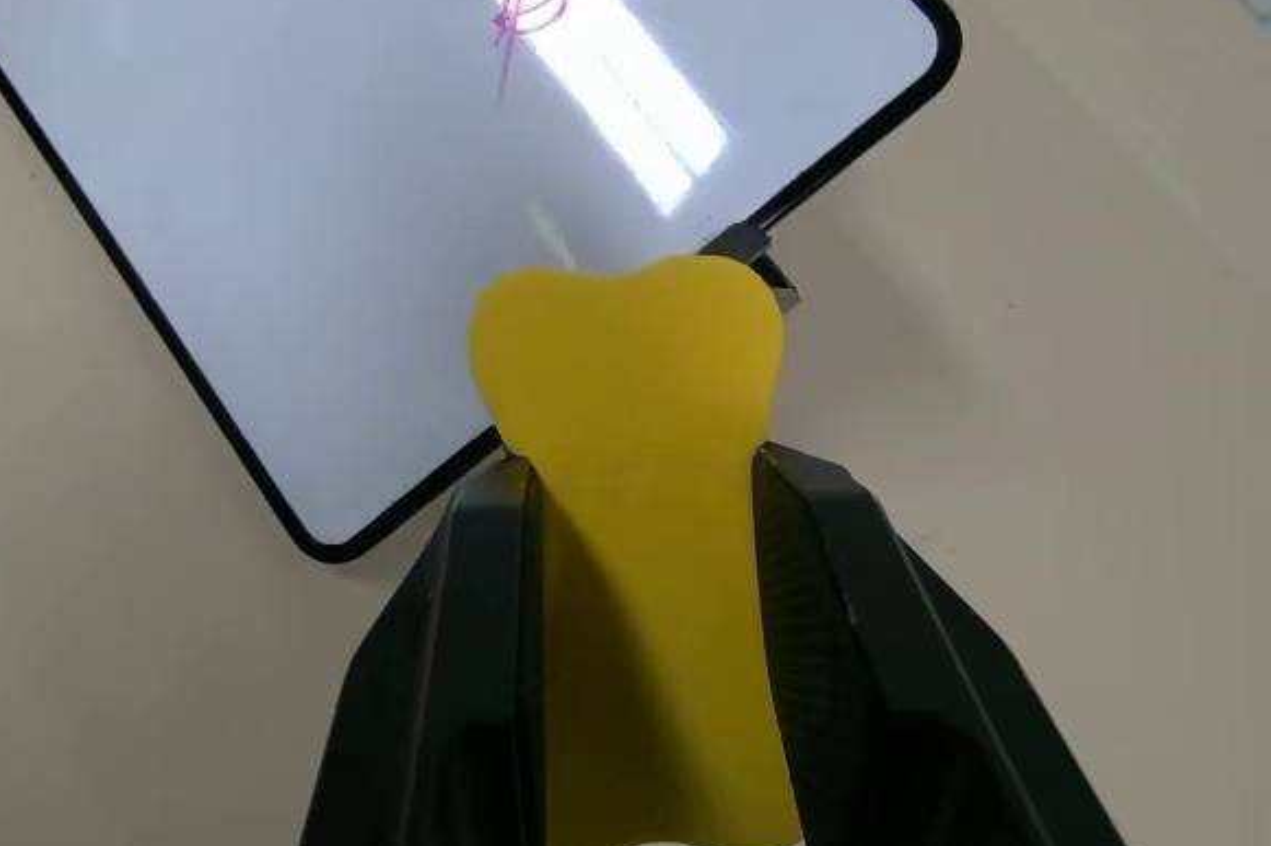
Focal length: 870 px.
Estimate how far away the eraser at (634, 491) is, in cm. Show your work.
Real span ≈ 6.2 cm
Edge pixels: (622, 275), (655, 842)
Span in the image = √((655 - 622)² + (842 - 275)²) = 568 px
Distance = focal length · real span / span in the image = 870 · 6.2 / 568 = 9.5 cm
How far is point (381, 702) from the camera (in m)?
0.063
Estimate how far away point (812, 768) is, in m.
0.073
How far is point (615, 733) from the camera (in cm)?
9.1
